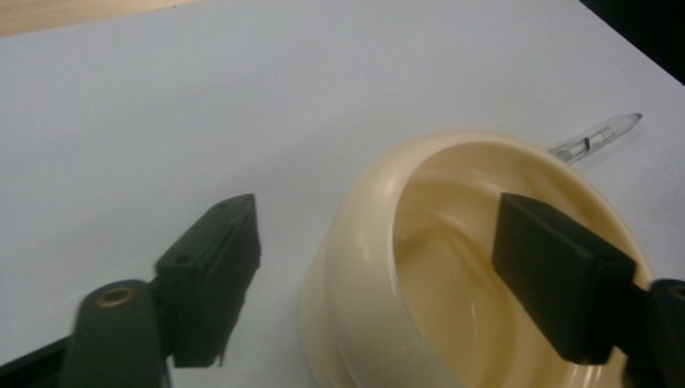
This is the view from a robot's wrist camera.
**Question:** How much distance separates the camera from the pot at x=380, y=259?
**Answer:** 0.085 metres

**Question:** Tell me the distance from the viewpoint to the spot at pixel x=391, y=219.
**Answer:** 0.090 metres

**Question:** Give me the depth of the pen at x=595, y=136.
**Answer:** 0.270 metres

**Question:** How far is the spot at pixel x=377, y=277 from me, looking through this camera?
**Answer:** 0.084 metres

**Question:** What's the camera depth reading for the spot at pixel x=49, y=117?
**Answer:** 0.185 metres

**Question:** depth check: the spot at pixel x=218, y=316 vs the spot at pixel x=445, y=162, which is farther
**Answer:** the spot at pixel x=445, y=162

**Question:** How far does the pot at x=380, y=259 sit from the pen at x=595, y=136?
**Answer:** 0.269 metres

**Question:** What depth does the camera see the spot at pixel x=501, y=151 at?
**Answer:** 0.116 metres

